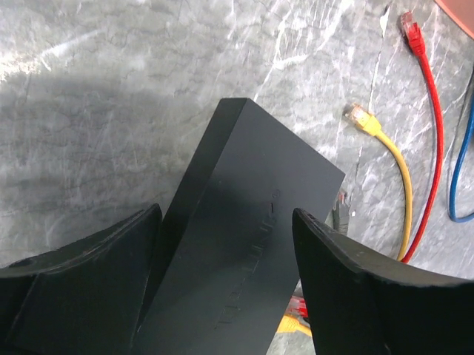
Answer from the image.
Input: gap between jaw tips and the yellow plug at (364, 120)?
a: 22.0 inches b: 14.0 inches c: 5.7 inches d: 8.9 inches
Output: c
Input: Which direction and how far sideways to align the fingertips with the red plug at (412, 31)?
a: 6.0 inches right b: 6.0 inches left
Output: a
